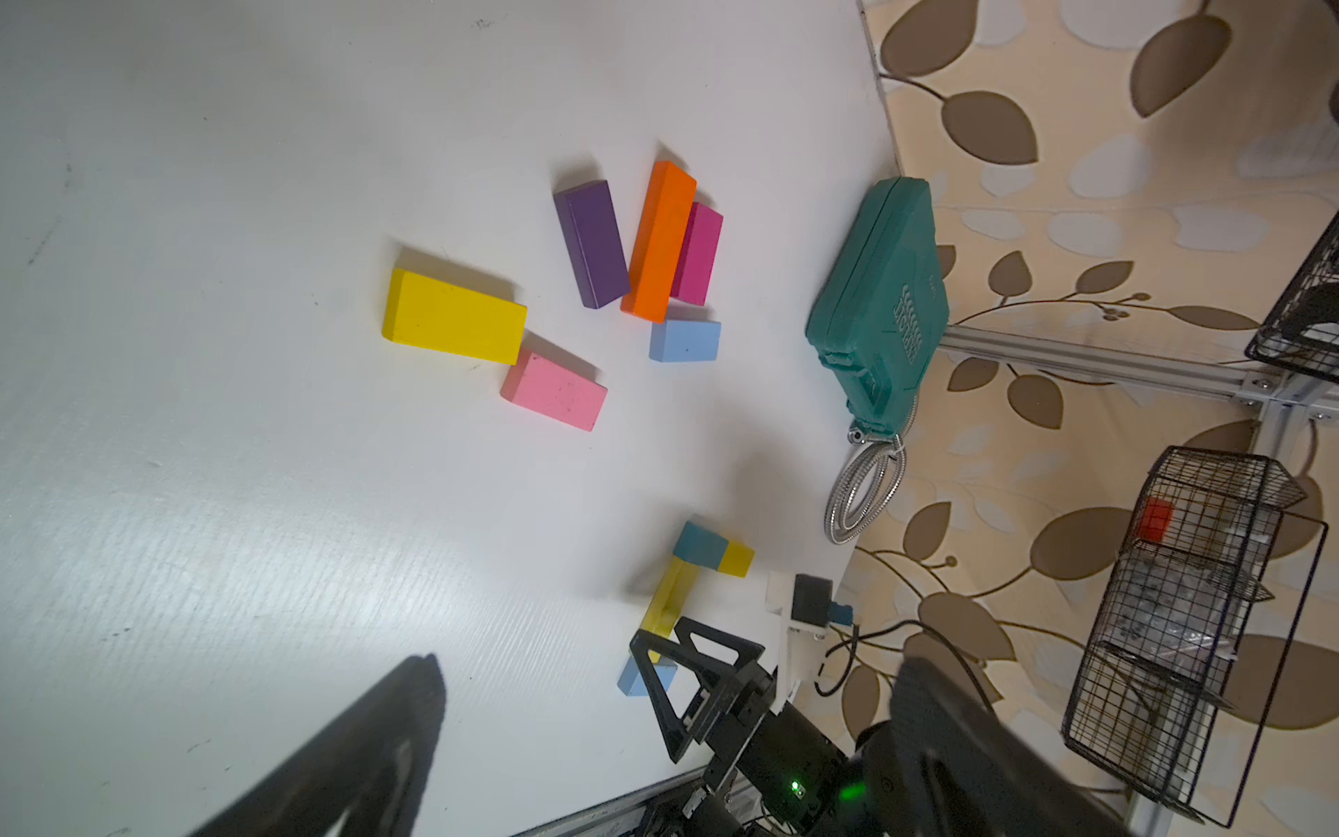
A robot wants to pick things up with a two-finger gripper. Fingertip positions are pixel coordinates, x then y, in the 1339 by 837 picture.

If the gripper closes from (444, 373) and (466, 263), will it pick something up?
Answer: Yes

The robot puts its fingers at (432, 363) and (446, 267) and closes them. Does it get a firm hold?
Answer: Yes

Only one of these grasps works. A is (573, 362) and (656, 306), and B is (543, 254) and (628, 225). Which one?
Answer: B

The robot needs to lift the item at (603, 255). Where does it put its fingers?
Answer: [[554, 259], [623, 232]]

